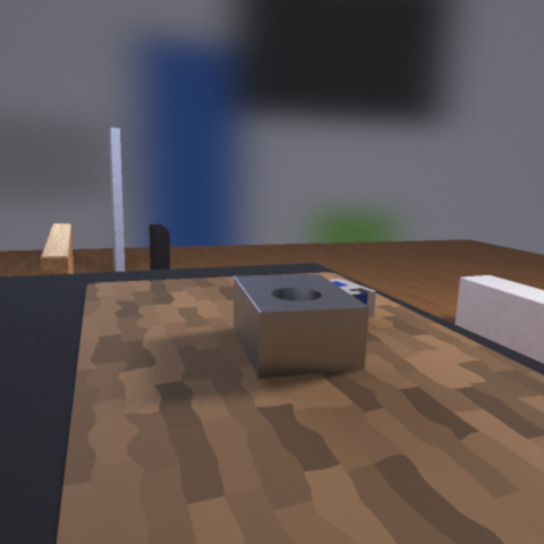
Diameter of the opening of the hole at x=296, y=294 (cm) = 4.1
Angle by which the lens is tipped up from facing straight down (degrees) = 78
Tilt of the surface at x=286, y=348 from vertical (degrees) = 0
